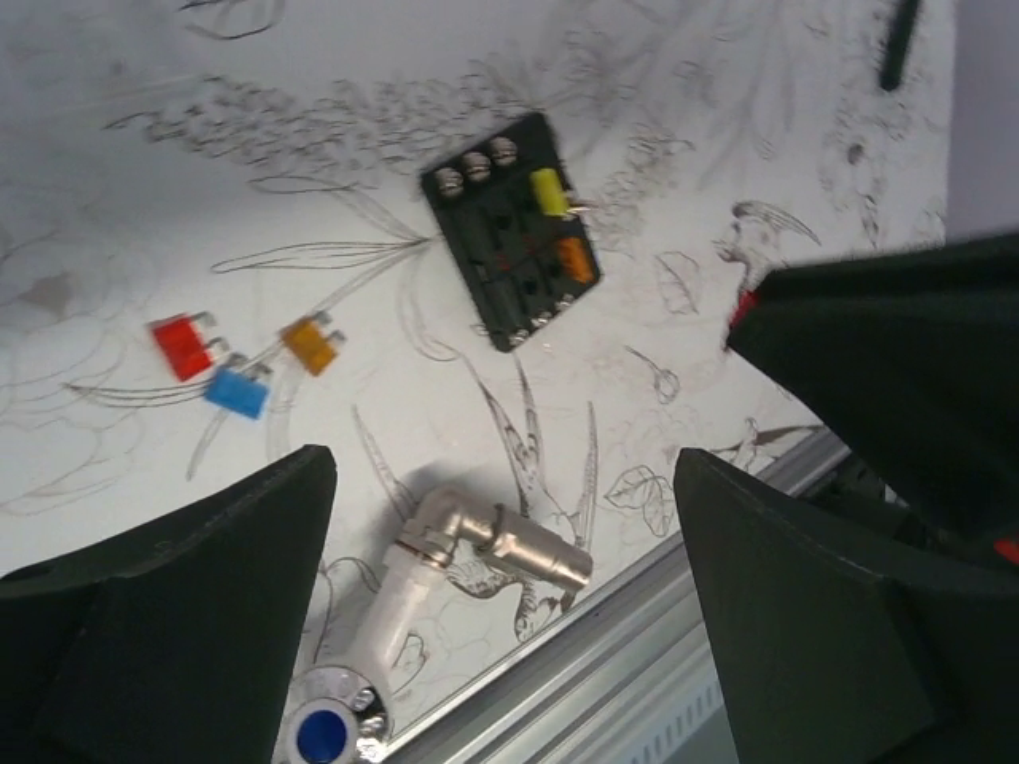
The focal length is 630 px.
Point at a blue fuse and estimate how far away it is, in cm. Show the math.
Pixel: (234, 389)
Edges: (214, 374), (266, 396)
Apparent size = √((266 − 214)² + (396 − 374)²) = 56 px
Actual size ≈ 1.9 cm
Distance from the camera = focal length × actual size ÷ apparent size = 630 × 1.9 ÷ 56 = 21.4 cm
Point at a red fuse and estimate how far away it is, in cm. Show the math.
Pixel: (179, 338)
Edges: (176, 317), (204, 370)
Apparent size = √((204 − 176)² + (370 − 317)²) = 60 px
Actual size ≈ 1.9 cm
Distance from the camera = focal length × actual size ÷ apparent size = 630 × 1.9 ÷ 60 = 19.9 cm
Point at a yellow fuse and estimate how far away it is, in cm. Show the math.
Pixel: (550, 194)
Edges: (539, 169), (559, 217)
Apparent size = √((559 − 539)² + (217 − 169)²) = 52 px
Actual size ≈ 2.1 cm
Distance from the camera = focal length × actual size ÷ apparent size = 630 × 2.1 ÷ 52 = 25.4 cm
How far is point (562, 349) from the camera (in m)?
0.309
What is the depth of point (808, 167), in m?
0.414
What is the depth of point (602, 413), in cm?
33.4
